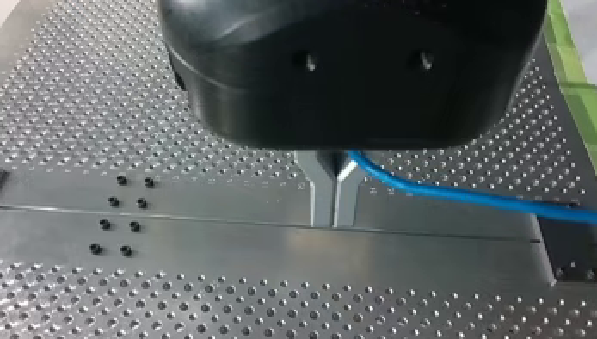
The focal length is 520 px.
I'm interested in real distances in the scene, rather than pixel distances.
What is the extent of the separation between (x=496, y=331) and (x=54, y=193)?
465 millimetres

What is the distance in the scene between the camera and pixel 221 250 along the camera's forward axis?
518 millimetres

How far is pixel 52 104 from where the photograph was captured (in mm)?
658

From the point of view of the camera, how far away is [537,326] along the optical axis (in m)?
0.472

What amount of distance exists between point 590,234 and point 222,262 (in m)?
0.378

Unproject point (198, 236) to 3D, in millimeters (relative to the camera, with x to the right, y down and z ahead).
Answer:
(-101, 68, 528)

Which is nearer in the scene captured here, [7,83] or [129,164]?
[129,164]

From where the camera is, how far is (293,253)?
0.517 m

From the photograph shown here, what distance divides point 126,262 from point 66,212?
95mm

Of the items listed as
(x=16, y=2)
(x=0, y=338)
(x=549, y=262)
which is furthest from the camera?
(x=16, y=2)

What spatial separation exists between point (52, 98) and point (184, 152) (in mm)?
200

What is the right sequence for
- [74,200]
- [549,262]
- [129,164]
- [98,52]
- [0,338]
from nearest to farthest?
[0,338] < [549,262] < [74,200] < [129,164] < [98,52]

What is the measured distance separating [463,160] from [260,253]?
0.264 m

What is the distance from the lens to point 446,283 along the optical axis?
500 mm

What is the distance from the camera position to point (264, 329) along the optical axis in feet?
1.519

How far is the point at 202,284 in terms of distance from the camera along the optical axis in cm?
49.1

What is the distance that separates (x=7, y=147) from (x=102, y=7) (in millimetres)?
302

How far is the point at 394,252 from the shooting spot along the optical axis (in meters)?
0.521

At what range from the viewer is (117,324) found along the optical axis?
1.515 ft

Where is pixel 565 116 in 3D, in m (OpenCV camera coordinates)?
(0.335, -0.067, 0.665)

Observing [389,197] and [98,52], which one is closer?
[389,197]

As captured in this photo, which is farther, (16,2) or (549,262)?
(16,2)

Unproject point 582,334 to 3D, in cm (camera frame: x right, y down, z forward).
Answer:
(25.7, 15.0, 47.2)
